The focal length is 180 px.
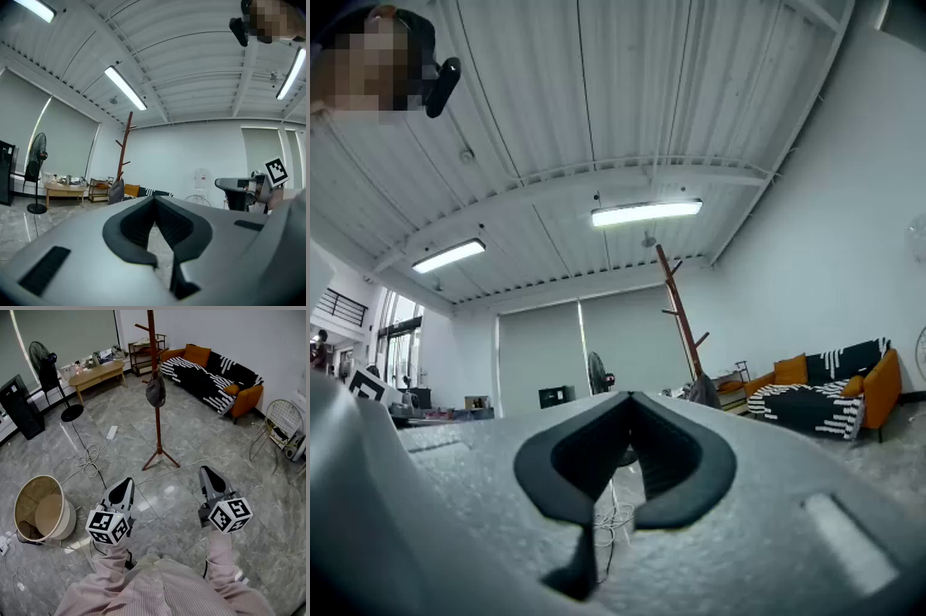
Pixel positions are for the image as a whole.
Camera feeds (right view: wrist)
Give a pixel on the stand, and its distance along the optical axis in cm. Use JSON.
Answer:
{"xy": [678, 307], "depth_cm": 83.2}

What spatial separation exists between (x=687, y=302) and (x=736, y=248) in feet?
4.114

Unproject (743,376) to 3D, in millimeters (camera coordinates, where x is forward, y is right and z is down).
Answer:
(2479, 2036, 1134)

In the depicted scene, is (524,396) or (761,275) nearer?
(761,275)

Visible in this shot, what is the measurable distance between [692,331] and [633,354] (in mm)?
1091

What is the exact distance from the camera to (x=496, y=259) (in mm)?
2422

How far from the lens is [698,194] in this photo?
6.220ft

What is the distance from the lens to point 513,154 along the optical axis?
1195mm

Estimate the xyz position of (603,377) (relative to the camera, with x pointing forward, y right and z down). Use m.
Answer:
(2.231, -0.184, 0.874)

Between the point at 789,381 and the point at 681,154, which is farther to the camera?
the point at 789,381

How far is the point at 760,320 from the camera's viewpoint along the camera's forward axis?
225.0 cm

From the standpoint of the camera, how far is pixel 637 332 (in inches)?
124.33

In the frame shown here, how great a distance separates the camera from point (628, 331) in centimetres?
318.0

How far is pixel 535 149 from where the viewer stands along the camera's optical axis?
1.210 metres

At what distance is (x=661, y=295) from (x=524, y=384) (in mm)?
2983

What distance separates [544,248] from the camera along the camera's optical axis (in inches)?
96.34

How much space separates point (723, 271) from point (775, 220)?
145.7 cm

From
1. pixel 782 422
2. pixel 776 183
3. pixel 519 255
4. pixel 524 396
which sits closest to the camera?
pixel 782 422
